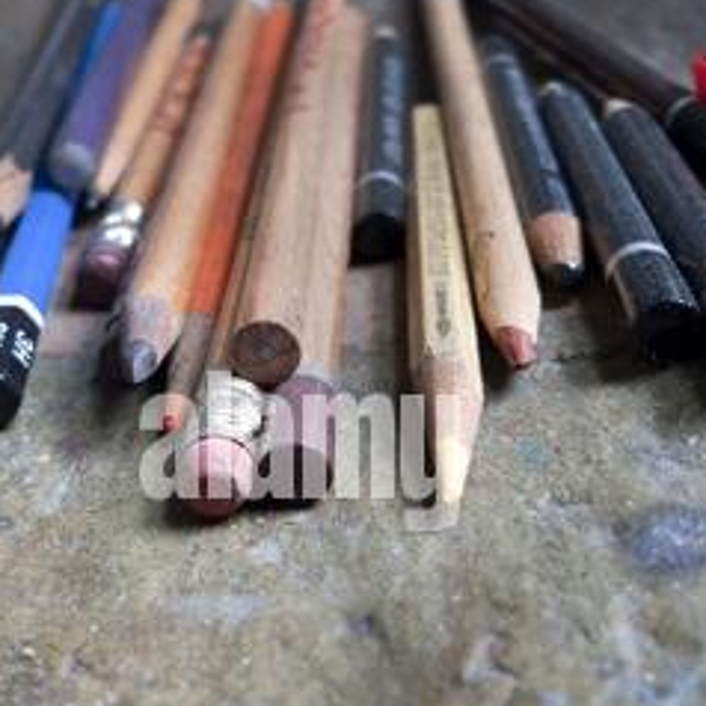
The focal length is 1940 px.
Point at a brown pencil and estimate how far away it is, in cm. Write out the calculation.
Pixel: (327, 289)
Endpoints: (298, 502), (357, 10)
Apparent size = sqrt((357 - 298)^2 + (502 - 10)^2) = 496 px
Real size ≈ 7.2 cm
Depth = focal length * real size / apparent size = 1940 * 7.2 / 496 = 28.2 cm
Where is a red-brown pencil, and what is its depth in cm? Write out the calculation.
Pixel: (226, 215)
Endpoints: (170, 431), (283, 1)
Apparent size = sqrt((283 - 170)^2 + (431 - 1)^2) = 445 px
Real size ≈ 7.6 cm
Depth = focal length * real size / apparent size = 1940 * 7.6 / 445 = 33.1 cm
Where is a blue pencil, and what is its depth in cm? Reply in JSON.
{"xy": [22, 289], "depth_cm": 31.5}
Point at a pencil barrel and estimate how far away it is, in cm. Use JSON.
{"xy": [292, 191], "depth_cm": 32.1}
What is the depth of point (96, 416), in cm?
30.0
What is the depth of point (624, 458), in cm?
27.8
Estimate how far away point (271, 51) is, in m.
0.401
